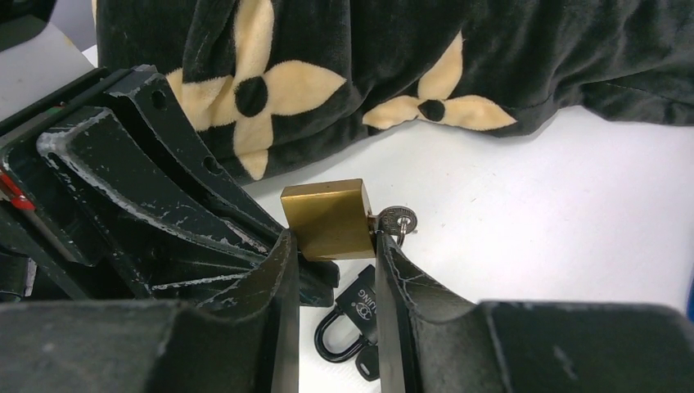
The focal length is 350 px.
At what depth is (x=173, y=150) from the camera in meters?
0.135

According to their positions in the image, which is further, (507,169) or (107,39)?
(507,169)

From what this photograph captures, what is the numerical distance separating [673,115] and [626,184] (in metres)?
0.101

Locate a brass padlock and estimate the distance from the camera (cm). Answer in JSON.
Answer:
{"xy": [327, 219], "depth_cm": 13.4}

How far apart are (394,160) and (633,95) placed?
0.263m

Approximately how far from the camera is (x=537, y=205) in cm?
36.8

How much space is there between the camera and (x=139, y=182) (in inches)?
4.74

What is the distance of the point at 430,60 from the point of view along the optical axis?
322 millimetres

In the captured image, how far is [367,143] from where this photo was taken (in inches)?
15.87

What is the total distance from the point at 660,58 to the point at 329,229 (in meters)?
0.402

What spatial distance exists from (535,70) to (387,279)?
32.4 centimetres

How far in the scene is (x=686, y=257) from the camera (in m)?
0.344

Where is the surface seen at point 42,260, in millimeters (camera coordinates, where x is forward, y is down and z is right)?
(125, 22, -107)

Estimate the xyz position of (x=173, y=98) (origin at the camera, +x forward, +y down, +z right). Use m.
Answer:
(0.140, -0.040, -0.068)

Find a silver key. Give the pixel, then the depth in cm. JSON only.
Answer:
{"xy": [397, 219], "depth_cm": 14.5}

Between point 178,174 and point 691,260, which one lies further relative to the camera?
point 691,260

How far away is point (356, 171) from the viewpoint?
1.279 ft

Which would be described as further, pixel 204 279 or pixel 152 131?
pixel 204 279

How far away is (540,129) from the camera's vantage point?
0.401m
